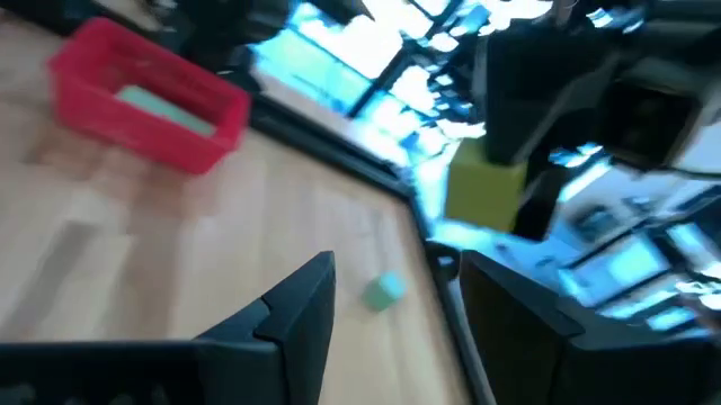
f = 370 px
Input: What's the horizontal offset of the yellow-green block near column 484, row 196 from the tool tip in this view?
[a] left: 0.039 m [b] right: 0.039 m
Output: b
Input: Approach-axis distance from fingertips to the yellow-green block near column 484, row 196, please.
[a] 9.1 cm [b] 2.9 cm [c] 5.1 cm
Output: c
